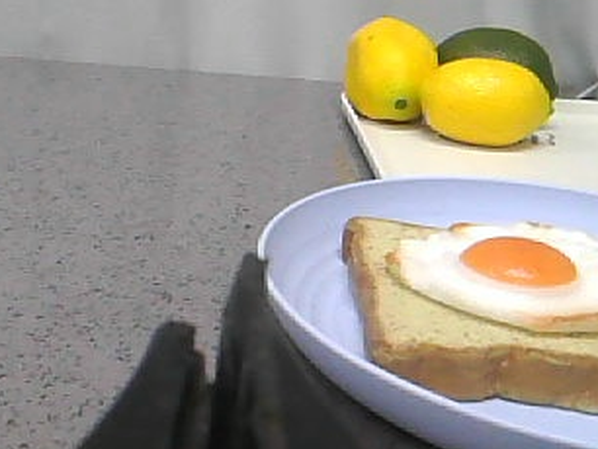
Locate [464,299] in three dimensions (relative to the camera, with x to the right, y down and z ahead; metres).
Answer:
(0.056, 0.026, 0.337)

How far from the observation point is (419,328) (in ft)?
1.07

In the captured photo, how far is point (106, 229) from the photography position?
44.8cm

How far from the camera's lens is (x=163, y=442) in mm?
89

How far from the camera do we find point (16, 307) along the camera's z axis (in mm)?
364

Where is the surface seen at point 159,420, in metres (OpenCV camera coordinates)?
(-0.014, 0.019, 0.095)

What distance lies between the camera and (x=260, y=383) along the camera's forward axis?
0.336ft

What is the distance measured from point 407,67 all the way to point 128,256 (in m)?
0.29

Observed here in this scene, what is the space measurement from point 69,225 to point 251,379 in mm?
360

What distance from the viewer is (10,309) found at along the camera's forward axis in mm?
362

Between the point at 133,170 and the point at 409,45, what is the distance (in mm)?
222

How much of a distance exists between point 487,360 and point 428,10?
0.51m

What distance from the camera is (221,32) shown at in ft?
2.54

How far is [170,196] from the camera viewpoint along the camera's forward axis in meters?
0.50

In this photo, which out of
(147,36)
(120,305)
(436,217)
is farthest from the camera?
(147,36)

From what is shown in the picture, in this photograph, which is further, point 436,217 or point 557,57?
point 557,57

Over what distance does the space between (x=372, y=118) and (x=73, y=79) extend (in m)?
0.24

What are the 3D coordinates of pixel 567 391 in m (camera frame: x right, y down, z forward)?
(0.086, 0.053, 0.321)

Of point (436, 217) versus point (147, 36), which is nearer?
point (436, 217)

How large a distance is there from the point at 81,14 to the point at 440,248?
18.97 inches

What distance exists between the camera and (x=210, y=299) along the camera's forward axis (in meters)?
0.39

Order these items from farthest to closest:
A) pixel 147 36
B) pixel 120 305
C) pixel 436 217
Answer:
pixel 147 36
pixel 436 217
pixel 120 305
